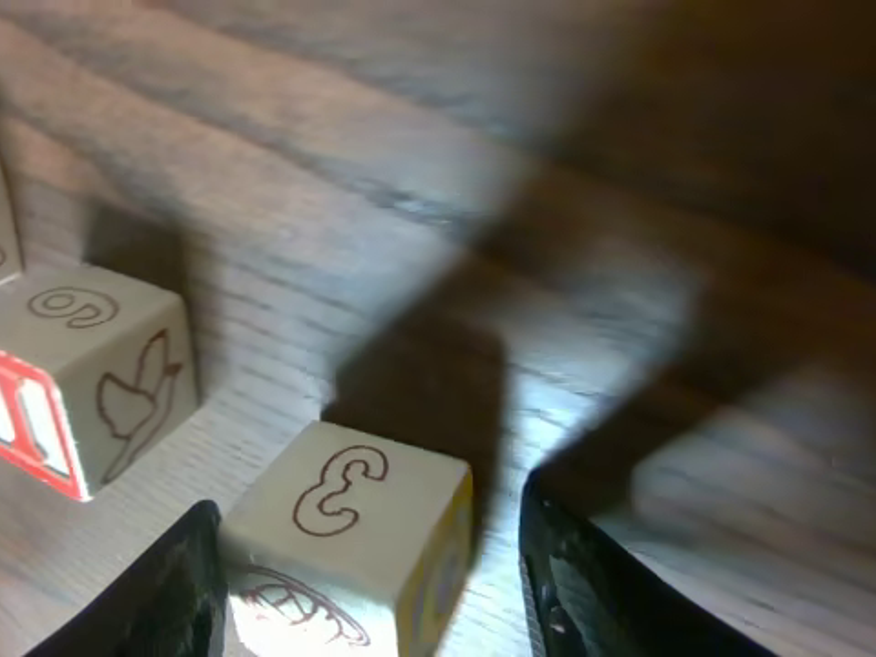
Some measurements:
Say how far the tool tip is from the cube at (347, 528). 1.0 cm
